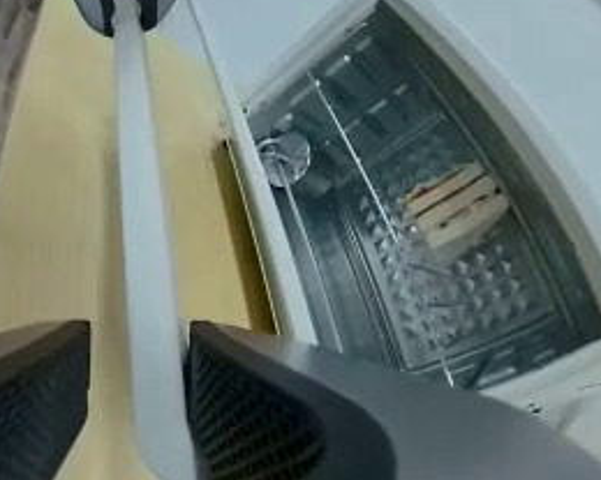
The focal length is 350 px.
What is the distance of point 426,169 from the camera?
0.520m

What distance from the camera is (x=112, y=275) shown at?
0.223 m

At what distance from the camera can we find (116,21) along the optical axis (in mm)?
149

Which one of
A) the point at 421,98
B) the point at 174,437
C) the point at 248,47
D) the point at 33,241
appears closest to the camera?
the point at 174,437

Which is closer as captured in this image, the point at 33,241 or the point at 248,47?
the point at 33,241

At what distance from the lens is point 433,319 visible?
0.488m

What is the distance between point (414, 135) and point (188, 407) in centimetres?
49.5

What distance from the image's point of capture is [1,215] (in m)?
0.160

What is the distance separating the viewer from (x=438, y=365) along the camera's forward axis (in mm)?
459

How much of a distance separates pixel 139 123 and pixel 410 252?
447 mm

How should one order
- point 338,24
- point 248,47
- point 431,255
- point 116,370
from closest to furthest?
point 116,370 → point 338,24 → point 431,255 → point 248,47

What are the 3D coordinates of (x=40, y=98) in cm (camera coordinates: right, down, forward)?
(-20.4, -11.2, 21.2)

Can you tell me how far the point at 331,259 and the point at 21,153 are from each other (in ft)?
1.334

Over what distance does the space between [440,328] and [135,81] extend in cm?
46.5

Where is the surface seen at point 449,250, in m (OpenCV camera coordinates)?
(0.151, 0.014, 0.384)

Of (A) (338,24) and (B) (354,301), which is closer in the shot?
(A) (338,24)

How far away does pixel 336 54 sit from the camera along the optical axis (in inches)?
13.75

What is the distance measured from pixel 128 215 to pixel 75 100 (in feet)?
0.701

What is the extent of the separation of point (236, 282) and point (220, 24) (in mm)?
1085

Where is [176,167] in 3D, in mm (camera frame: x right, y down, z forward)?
(-121, -72, 335)

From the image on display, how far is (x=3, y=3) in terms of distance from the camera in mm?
898

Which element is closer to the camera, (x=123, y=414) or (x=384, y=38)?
(x=123, y=414)

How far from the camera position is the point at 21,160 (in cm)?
18.3
